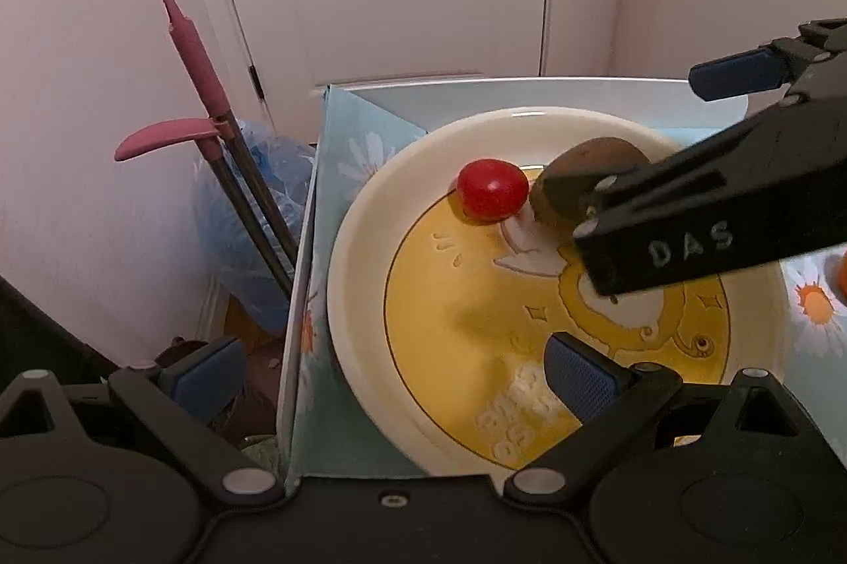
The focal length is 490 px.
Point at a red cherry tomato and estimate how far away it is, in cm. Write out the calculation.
Position in the image: (492, 187)
Endpoints: (460, 199), (526, 177)
Size in the image = sqrt((526 - 460)^2 + (199 - 177)^2) = 70 px
Physical size: about 3.4 cm
Distance from the camera = focal length * physical size / size in the image = 490 * 3.4 / 70 = 23.8 cm
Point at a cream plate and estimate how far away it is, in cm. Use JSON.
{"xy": [445, 309], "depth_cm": 21.6}
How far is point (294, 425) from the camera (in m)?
0.161
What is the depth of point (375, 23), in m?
1.145
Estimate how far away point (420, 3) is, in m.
1.102
